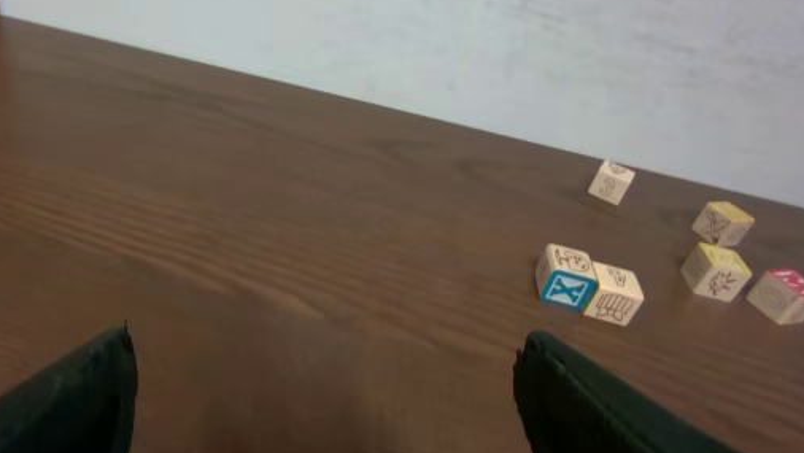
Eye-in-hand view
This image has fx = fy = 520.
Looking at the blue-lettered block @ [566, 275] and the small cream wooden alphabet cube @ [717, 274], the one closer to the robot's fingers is the blue-lettered block.
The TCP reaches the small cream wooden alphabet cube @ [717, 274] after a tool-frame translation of 303 mm right, 172 mm down and 252 mm forward.
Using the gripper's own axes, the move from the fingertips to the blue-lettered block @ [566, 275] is 166 mm right, 148 mm down and 219 mm forward.
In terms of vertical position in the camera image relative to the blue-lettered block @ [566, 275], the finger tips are further down.
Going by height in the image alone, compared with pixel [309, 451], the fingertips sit higher.
